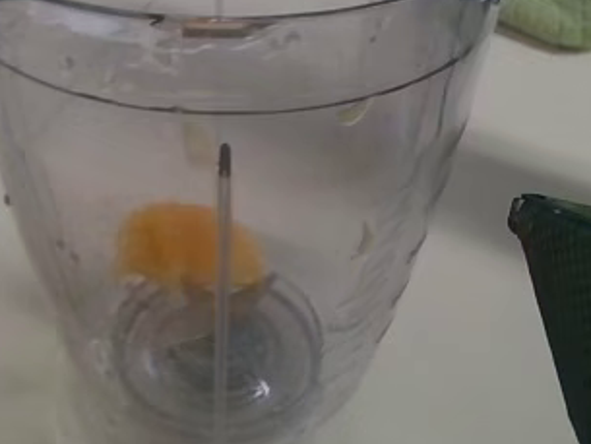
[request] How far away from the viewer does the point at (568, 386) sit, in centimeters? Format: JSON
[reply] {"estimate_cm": 9.4}
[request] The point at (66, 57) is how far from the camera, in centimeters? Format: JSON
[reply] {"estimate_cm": 12.2}
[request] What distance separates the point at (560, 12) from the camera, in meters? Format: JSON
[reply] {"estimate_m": 0.465}
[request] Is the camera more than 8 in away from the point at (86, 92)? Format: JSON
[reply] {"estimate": false}
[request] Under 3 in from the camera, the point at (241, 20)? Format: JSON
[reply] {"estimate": false}
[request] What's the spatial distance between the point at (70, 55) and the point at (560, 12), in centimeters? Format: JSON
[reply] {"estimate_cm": 40.5}
